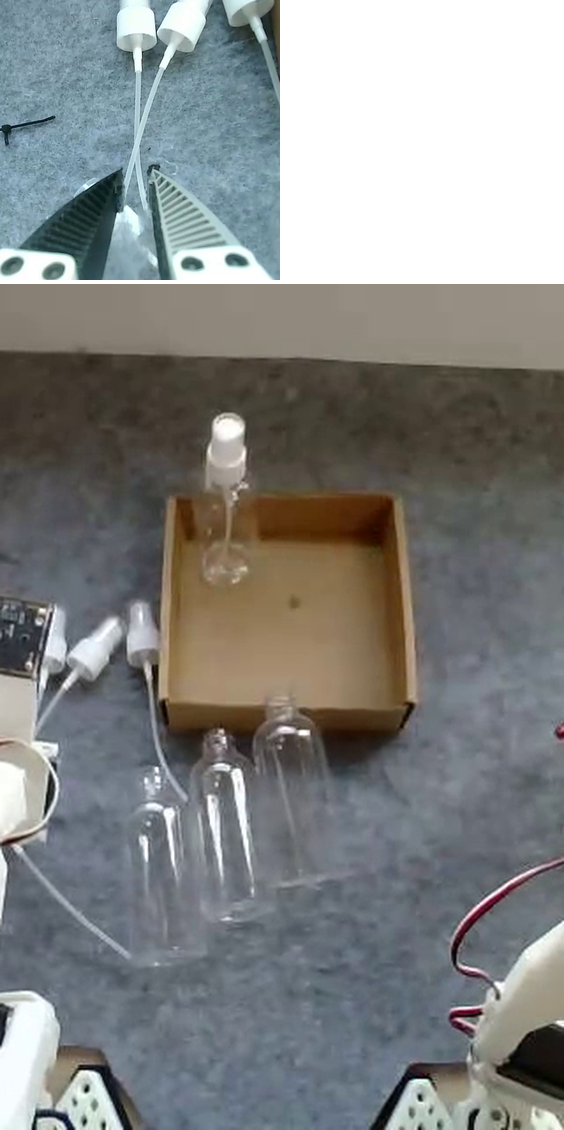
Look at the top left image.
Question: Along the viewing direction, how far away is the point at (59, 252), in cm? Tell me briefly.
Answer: Roughly 8.0 cm.

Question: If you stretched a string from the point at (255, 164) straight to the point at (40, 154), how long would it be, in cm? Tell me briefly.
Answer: My estimate is 12.9 cm.

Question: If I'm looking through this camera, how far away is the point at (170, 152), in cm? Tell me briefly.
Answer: About 15.6 cm from the camera.

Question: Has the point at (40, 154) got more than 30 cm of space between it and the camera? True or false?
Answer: false

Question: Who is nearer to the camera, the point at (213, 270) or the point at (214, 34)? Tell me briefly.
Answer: The point at (213, 270) is the nearer one.

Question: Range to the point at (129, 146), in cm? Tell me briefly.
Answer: It's roughly 15.9 cm from the lens.

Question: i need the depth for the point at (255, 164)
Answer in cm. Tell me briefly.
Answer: It's about 14.9 cm away.

